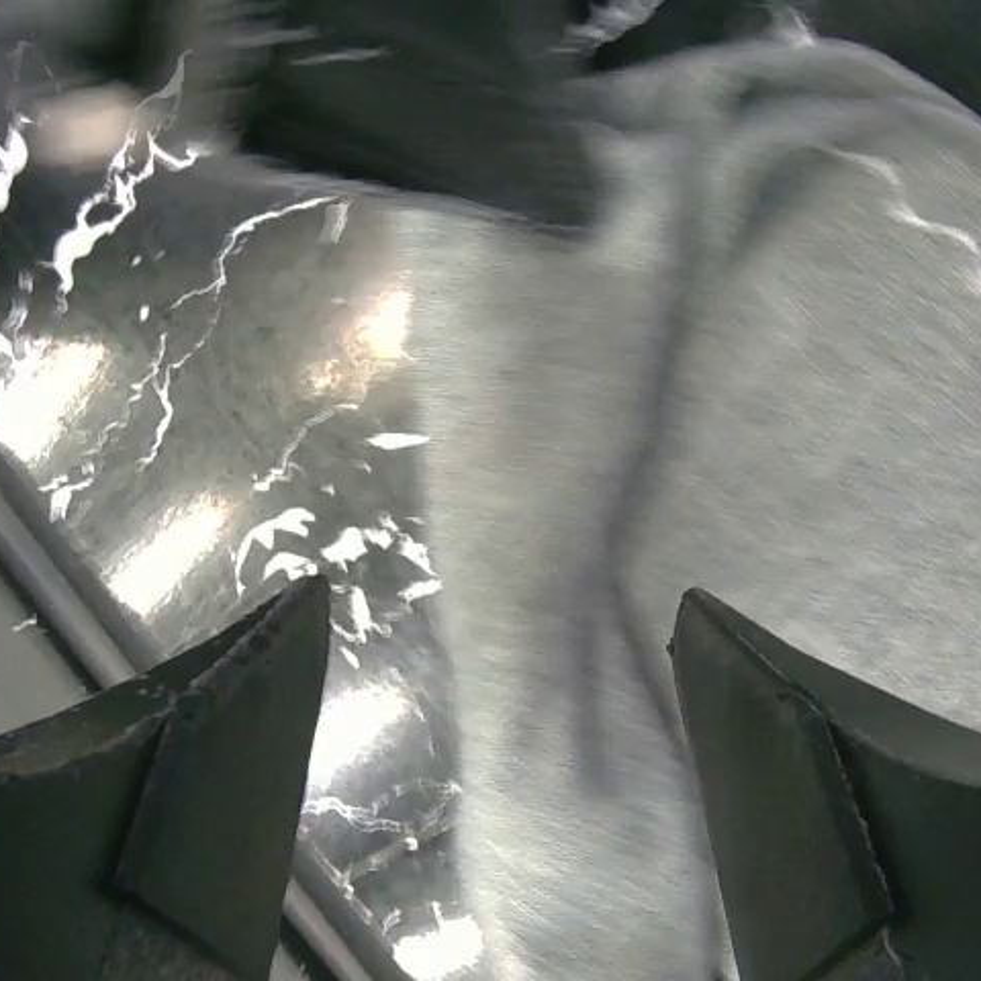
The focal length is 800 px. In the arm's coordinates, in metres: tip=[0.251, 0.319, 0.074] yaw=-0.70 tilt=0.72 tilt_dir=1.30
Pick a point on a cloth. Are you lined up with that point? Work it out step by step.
Cloth: at (828, 379)
Spot straight below the gripper: (580, 524)
Gap right in the picture ≈ 0.057 m
Gap up in the picture ≈ 0.038 m
Picture right, in the arm's axes = (cos(yaw), sin(yaw)) = (cos(-0.70), sin(-0.70)) = (0.765, -0.644)
Picture up, in the arm's axes = (-sin(yaw), cos(yaw)) = (0.644, 0.765)
Move = gap right × picture right + gap up × picture up = 0.057 × (0.765, -0.644) + 0.038 × (0.644, 0.765) = (0.068, -0.008) m
Goal = tip + move = (0.251, 0.319) + (0.068, -0.008) = (0.319, 0.311) m
Distance to move = √(0.068² + (-0.008)²) = 0.068 m
Lined up (within 0.02 m)? 0.068 ≥ 0.02, so no
